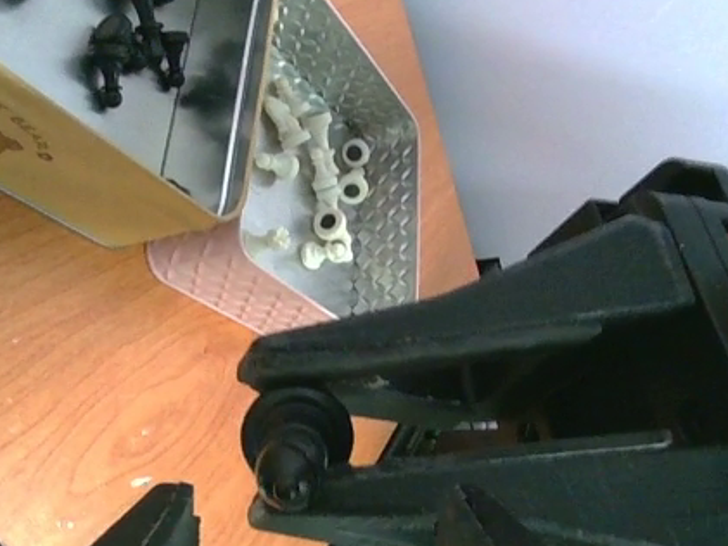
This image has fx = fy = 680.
Please report the distance between the lens and pixel [715, 71]. Give it in meters. Number only.
0.62
From where this photo was taken, how far away is pixel [166, 486]? Give it in meters. Number only.
0.09
What depth does the camera see pixel [6, 102] at? Give it in meters. Number only.
0.18
Is pixel [408, 78] more than 0.5 m from where the picture was taken?
Yes
Could you estimate how far pixel [287, 42] is from the camera? Give it in meters. Number only.
0.39
